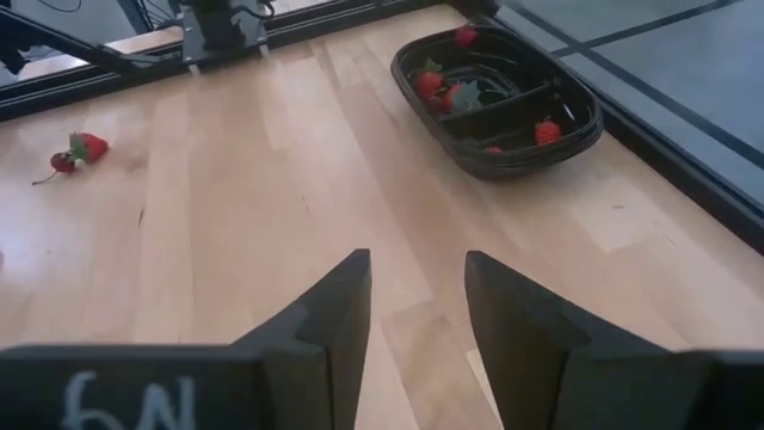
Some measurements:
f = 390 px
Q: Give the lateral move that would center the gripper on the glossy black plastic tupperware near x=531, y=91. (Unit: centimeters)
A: Right by 13.9 cm.
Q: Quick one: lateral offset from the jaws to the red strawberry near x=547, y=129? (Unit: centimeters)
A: Right by 15.1 cm.
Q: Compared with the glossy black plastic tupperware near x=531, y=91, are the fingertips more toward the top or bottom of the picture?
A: Bottom.
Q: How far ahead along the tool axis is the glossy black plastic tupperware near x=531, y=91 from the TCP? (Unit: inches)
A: 12.4 in.
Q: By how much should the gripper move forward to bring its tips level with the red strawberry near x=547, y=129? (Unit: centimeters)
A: 29.2 cm.
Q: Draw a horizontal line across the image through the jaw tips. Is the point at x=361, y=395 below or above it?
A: Below.
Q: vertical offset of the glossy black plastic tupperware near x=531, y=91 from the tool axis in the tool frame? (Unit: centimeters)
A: Up by 3.6 cm.
